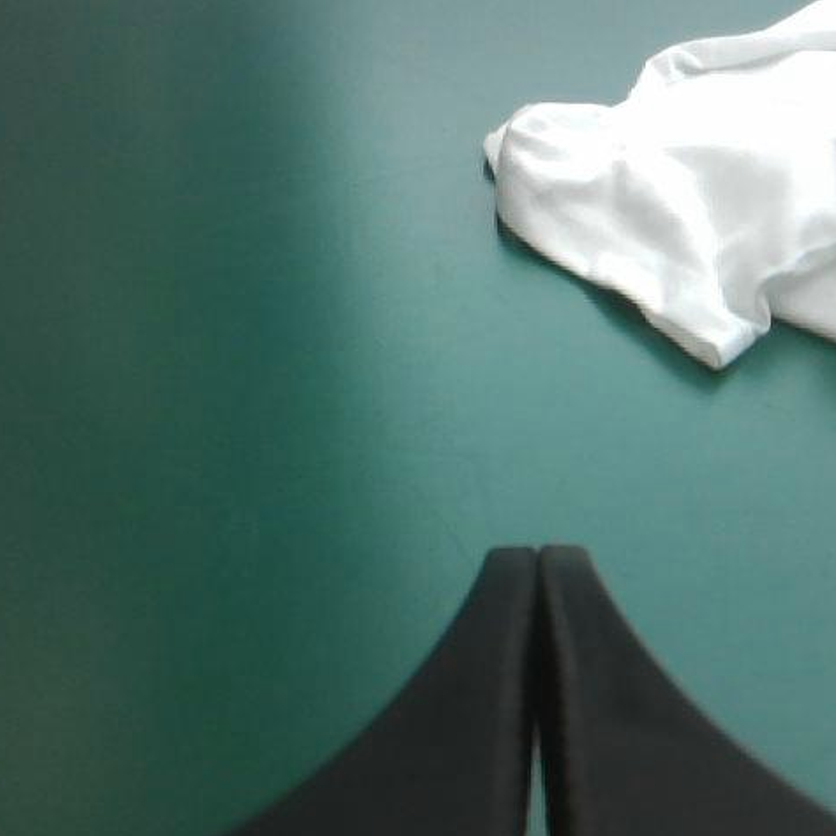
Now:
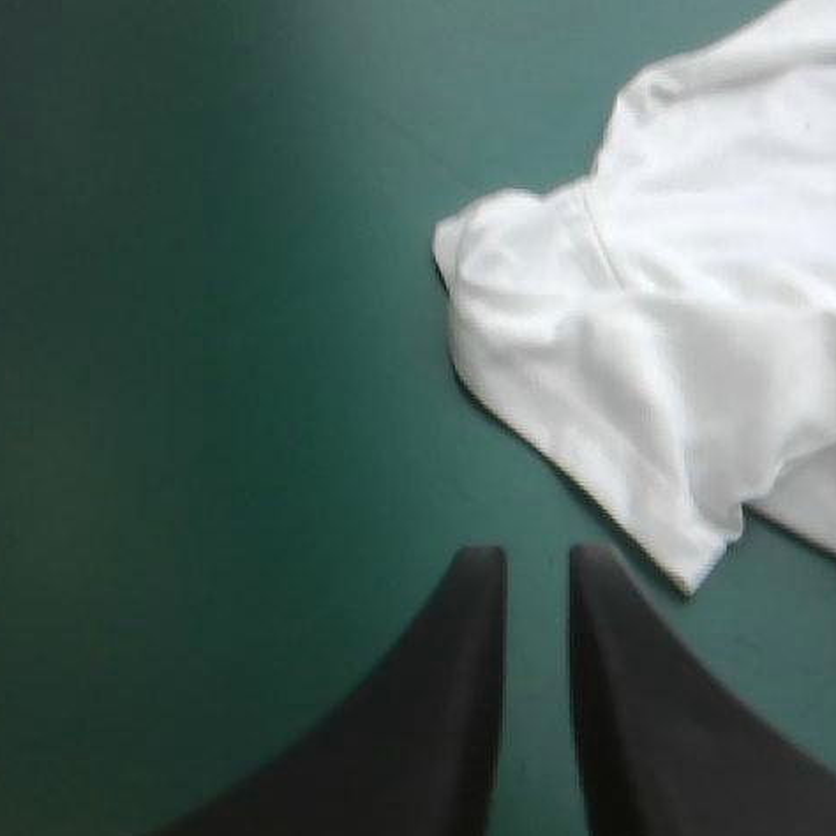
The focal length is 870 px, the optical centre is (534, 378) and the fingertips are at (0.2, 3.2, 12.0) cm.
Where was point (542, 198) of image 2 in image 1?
[581, 104]
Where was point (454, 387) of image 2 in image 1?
[501, 244]
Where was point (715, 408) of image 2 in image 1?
[740, 221]
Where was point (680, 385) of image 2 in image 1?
[707, 212]
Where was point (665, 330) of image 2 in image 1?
[693, 173]
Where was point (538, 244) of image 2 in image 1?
[578, 125]
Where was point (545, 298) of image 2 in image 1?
[584, 153]
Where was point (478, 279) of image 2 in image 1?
[525, 134]
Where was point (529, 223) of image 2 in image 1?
[570, 111]
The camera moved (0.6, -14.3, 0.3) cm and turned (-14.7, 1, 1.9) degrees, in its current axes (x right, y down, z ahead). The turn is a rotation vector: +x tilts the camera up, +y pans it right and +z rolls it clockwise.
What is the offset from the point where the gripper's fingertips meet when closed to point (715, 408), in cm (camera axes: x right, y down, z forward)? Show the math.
Same point in image 1: (740, 221)
Lens distortion: small
Corrected for the turn = (740, 221) rotated by (14.7, -1, -1.9) degrees = (731, -33)
Parallax in y = -33 - 408 = -441 px
Pixels from centre = -33 - 378 = -411 px
Depth = (focal length × move down - pixels from centre × move ahead) / parallax = (870 × (-14.3) - (-411) × 0.3) / (-441) = (-12441 - (-123.3)) / (-441) = -12317.7 / (-441) = 27.9 cm
Right of the camera = (x - centre x) × depth / focal length = (715 - 534) × 27.9 / 870 = 5.8 cm
Down from the camera = (y - centre y) × depth / focal length = (408 - 378) × 27.9 / 870 = 1.0 cm
From the fingertips = (right, down, depth) - fingertips = (5.8, 1.0, 27.9) - (0.2, 3.2, 12.0) = (5.6, -2.2, 15.9) cm
Between the fingers? no
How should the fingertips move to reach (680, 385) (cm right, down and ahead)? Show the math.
Same point in image 1: (707, 212)
Lens distortion: small
Corrected for the turn = (707, 212) rotated by (14.7, -1, -1.9) degrees = (696, -42)
Parallax in y = -42 - 385 = -427 px
Pixels from centre = -42 - 378 = -420 px
Depth = (focal length × move down - pixels from centre × move ahead) / parallax = (870 × (-14.3) - (-420) × 0.3) / (-427) = (-12441 - (-126)) / (-427) = -12315 / (-427) = 28.8 cm
Right of the camera = (x - centre x) × depth / focal length = (680 - 534) × 28.8 / 870 = 4.8 cm
Down from the camera = (y - centre y) × depth / focal length = (385 - 378) × 28.8 / 870 = 0.2 cm
From the fingertips = (right, down, depth) - fingertips = (4.8, 0.2, 28.8) - (0.2, 3.2, 12.0) = (4.6, -3.0, 16.8) cm
Between the fingers? no
